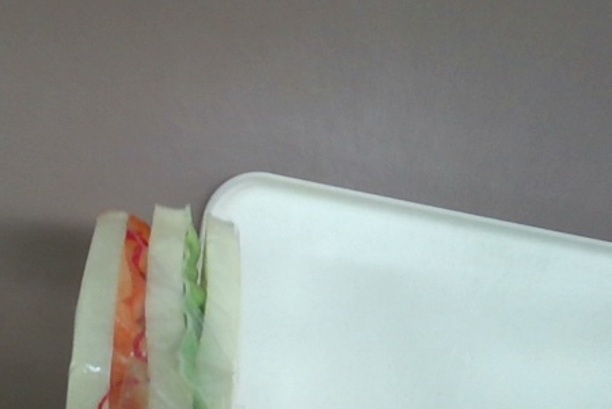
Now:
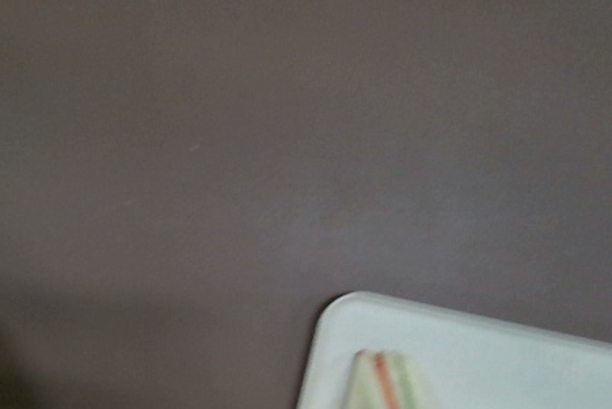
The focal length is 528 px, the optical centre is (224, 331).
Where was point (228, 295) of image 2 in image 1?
[78, 183]
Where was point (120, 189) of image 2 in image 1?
out of view
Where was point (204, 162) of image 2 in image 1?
out of view
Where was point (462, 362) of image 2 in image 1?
[396, 265]
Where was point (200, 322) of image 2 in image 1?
[43, 222]
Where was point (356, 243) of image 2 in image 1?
[248, 104]
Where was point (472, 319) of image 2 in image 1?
[410, 208]
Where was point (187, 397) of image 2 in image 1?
[38, 323]
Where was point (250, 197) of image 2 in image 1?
[96, 40]
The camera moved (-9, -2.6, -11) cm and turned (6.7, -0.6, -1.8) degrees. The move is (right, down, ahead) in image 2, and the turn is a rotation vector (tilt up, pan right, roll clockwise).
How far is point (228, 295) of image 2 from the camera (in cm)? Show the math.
Match in image 1: (78, 183)
Lens distortion: small
Corrected for the turn = (78, 183) rotated by (-6.7, 0.6, 1.8) degrees = (91, 244)
Parallax in x = 91 − 228 = -137 px
Pixels from centre = 91 − 224 = -133 px
Depth = (focal length × move right − pixels from centre × move ahead) / parallax = (528 × (-9) − (-133) × (-11)) / (-137) = (-4752 − 1463) / (-137) = -6215 / (-137) = 45.4 cm
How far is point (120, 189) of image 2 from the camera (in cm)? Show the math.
Match in image 1: out of view, so can't triangulate
Depth ≈ 44.0 cm
